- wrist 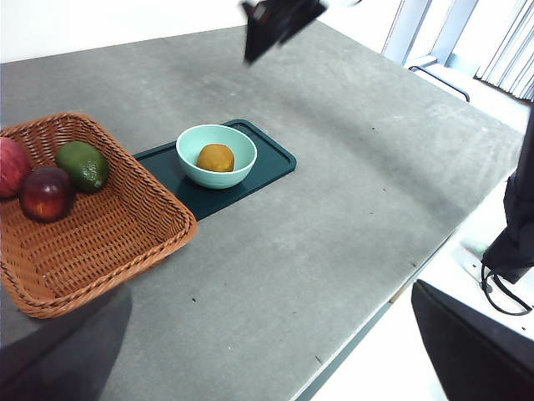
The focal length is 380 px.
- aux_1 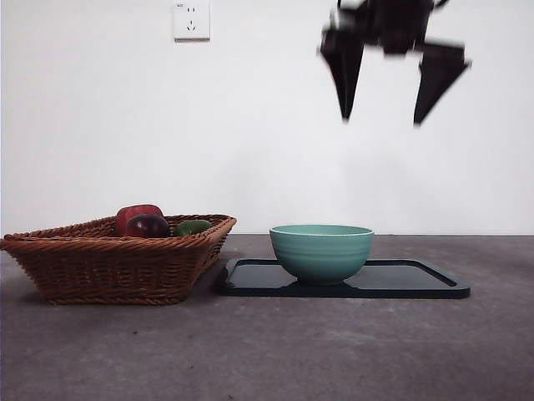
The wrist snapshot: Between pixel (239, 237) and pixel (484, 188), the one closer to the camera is pixel (239, 237).
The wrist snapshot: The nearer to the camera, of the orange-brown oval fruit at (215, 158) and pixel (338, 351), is pixel (338, 351).
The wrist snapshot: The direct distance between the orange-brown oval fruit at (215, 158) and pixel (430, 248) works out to 358 mm.
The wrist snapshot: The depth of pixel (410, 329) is 483 mm.
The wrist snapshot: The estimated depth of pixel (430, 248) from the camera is 589 mm.
